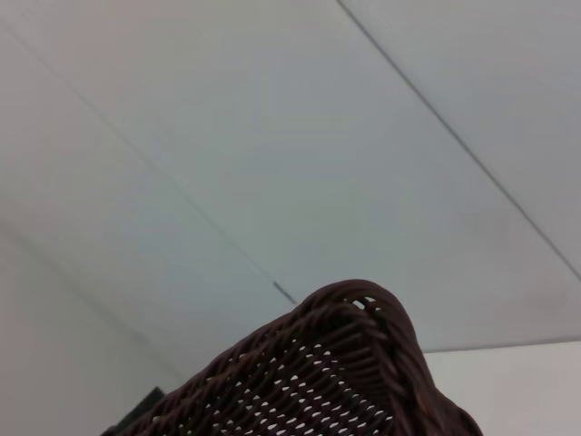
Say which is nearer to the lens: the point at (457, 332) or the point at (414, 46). The point at (414, 46).
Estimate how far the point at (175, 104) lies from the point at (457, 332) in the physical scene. Roughly 0.384m.
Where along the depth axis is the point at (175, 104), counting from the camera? Roughly 0.542m.
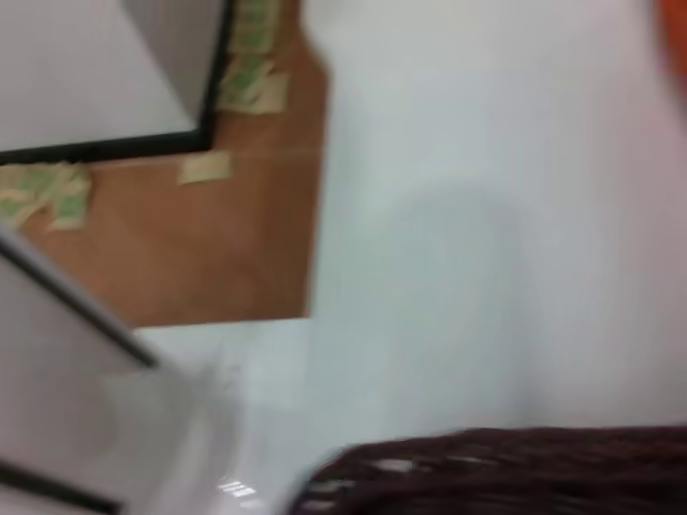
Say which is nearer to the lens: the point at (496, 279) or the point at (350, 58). The point at (496, 279).
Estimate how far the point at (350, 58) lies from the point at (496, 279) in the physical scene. Roughly 0.178m.
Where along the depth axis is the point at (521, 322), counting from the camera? Roughly 0.307m.
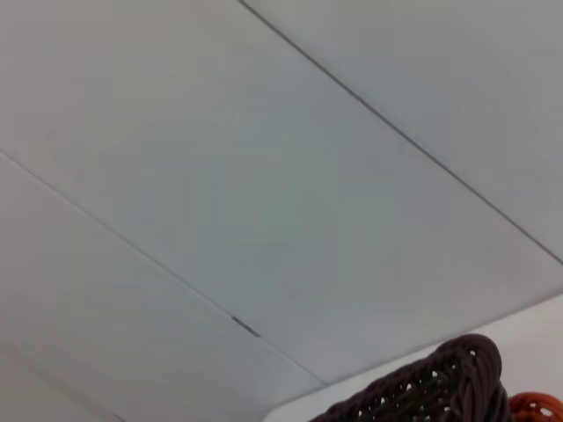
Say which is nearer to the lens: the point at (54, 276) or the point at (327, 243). The point at (327, 243).
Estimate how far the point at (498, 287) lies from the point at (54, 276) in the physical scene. Roughly 0.585m.
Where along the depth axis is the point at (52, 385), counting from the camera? Roughly 1.066m.
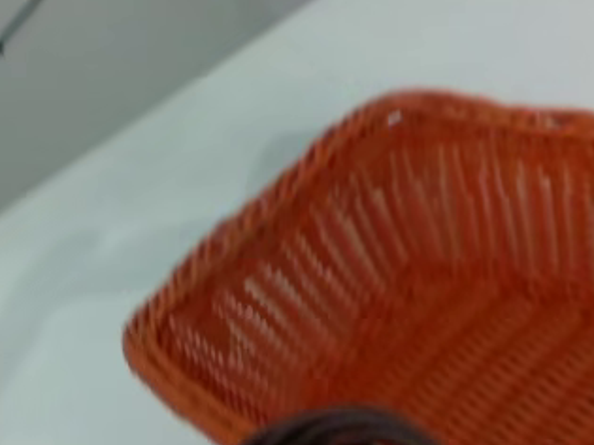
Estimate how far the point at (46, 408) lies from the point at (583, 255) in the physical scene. Roughly 0.322m.
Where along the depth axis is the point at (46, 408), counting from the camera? Roughly 0.654m.
